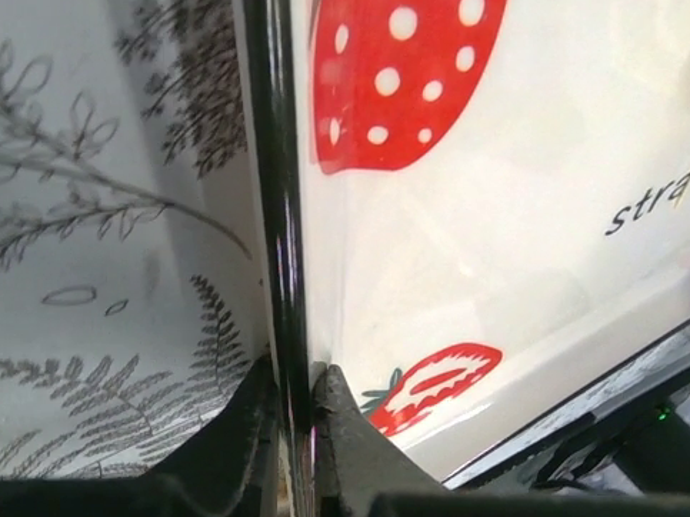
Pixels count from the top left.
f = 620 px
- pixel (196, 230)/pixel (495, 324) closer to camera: Pixel (196, 230).
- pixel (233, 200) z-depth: 0.105 metres.
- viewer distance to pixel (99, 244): 0.095 metres.
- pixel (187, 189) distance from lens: 0.098 metres.
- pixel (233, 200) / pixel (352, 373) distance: 0.082 metres.
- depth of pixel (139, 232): 0.098 metres.
